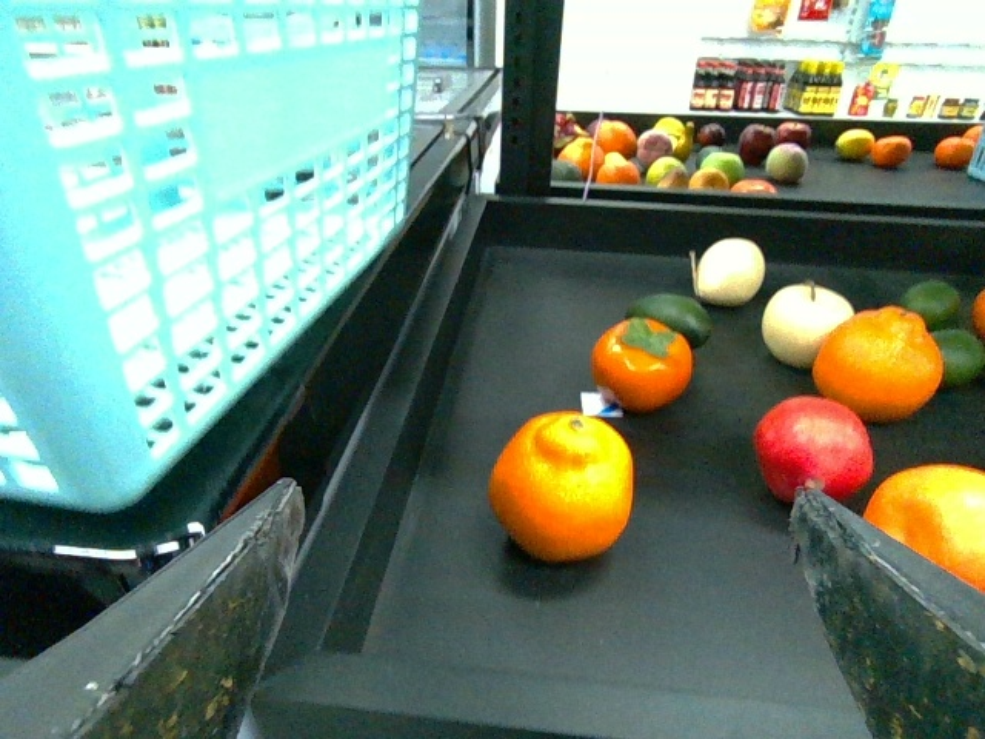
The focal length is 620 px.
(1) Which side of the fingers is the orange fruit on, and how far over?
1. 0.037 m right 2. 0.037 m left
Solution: 1
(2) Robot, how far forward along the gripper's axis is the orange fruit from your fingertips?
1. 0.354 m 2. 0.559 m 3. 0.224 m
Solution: 3
